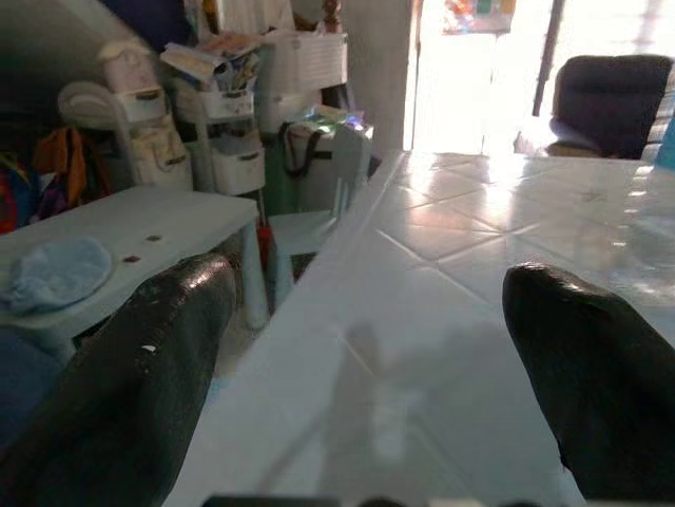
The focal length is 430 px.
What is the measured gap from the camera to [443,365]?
0.750 feet

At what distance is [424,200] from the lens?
49.5 centimetres

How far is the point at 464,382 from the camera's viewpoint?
21.7cm

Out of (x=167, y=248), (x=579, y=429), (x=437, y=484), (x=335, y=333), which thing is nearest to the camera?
(x=579, y=429)

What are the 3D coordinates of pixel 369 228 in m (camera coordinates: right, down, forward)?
(0.028, -0.024, 0.413)

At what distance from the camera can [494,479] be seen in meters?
0.167

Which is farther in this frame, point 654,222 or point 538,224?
point 538,224

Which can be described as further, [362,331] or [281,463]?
[362,331]

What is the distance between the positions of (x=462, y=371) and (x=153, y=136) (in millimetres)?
1432

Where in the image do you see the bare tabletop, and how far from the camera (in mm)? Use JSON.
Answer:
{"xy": [422, 317], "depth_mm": 272}

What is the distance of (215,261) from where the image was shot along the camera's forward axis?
9.5cm

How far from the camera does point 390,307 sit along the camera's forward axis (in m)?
0.282

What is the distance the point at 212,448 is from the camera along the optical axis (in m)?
0.180

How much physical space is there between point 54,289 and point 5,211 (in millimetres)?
472

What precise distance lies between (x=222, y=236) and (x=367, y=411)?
37.26 inches

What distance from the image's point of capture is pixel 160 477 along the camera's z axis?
0.066m

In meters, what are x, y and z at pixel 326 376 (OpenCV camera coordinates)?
(-0.007, 0.064, 0.222)
